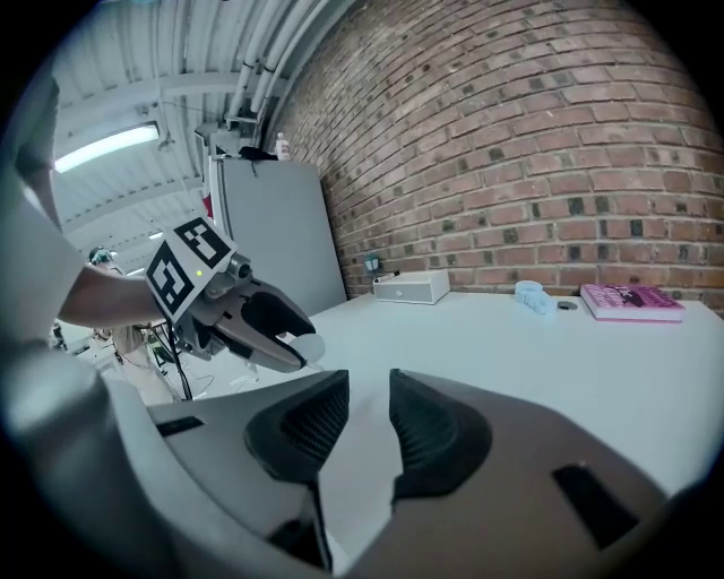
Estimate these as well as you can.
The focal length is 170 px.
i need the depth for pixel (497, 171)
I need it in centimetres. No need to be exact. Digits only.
35
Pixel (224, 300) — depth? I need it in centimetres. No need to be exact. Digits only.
15
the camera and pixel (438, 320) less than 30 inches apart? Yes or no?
Yes.
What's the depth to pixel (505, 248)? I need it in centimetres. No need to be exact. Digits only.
41
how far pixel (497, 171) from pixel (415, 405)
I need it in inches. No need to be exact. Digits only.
23
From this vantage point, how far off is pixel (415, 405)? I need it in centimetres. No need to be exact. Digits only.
8
